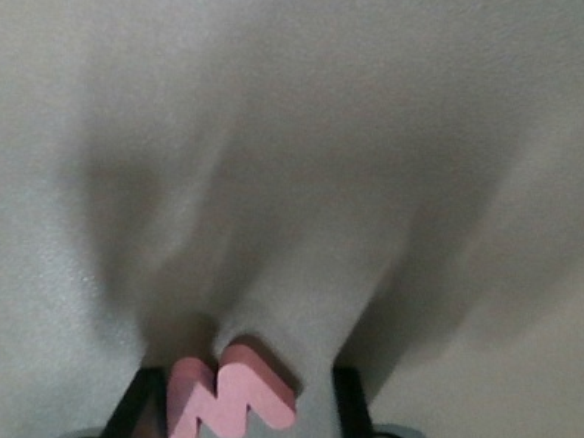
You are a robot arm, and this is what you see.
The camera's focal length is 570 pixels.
Query: How far away from the viewer does the spot at x=186, y=229 sit? Round it. Tell me briefly.
Result: From where the picture was taken, the spot at x=186, y=229 is about 14 centimetres away.
Query: How far away from the viewer does the spot at x=509, y=67 sit? Round it. Tell me briefly.
Result: From where the picture was taken, the spot at x=509, y=67 is about 13 centimetres away.
Query: How far away from the viewer does the spot at x=279, y=111 sit? Round it. Tell me briefly.
Result: From where the picture was taken, the spot at x=279, y=111 is about 13 centimetres away.
Query: How far away from the viewer does the spot at x=151, y=71 sit? Round it. Tell me briefly.
Result: From where the picture was taken, the spot at x=151, y=71 is about 13 centimetres away.
Query: How far away from the viewer does the spot at x=139, y=190 sit? Round it. Tell me briefly.
Result: From where the picture was taken, the spot at x=139, y=190 is about 14 centimetres away.
